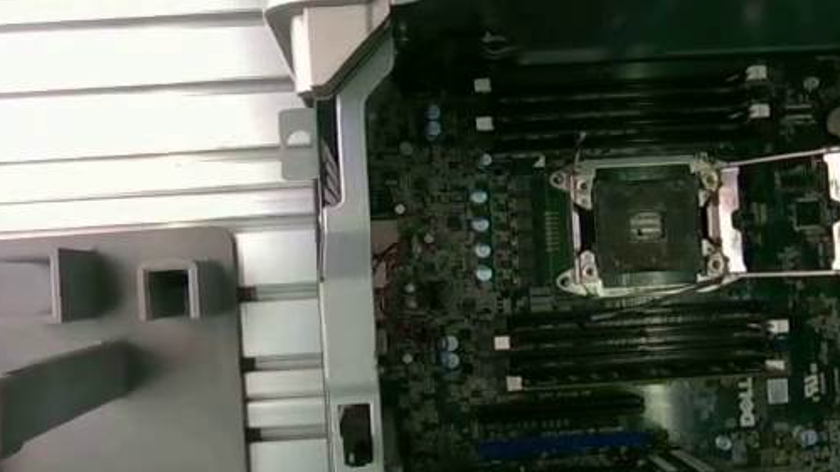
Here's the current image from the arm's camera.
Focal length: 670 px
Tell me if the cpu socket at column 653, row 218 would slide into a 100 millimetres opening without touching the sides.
yes

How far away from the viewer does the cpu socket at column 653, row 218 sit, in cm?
36.2 centimetres

